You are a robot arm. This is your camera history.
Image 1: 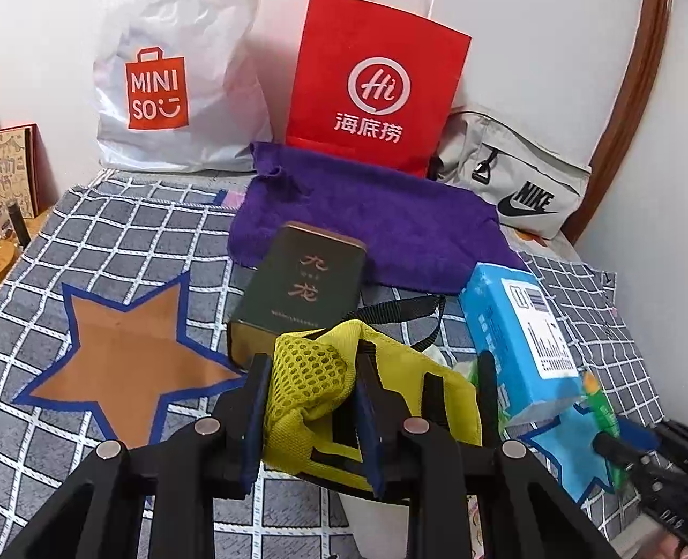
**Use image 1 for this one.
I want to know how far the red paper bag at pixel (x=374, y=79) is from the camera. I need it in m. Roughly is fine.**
0.38

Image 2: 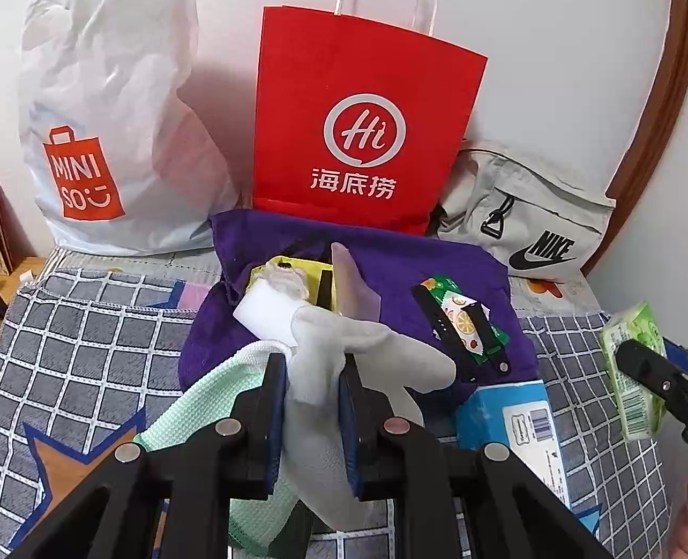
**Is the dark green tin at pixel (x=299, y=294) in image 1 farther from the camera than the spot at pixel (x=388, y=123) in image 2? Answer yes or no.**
no

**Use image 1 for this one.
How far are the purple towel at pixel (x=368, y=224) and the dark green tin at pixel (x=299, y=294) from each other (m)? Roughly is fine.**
0.21

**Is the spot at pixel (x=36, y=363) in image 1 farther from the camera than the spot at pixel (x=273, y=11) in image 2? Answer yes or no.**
no

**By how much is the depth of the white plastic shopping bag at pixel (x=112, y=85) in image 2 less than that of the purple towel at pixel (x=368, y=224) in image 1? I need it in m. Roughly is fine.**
0.23

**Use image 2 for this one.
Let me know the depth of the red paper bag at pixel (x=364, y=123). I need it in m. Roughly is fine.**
0.31

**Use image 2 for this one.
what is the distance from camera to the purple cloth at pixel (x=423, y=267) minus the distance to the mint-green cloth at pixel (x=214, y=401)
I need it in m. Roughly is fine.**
0.32

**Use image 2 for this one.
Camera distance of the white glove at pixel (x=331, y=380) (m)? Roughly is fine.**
0.10

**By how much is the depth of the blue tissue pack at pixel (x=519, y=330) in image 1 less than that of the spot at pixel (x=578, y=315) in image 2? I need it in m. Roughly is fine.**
0.19

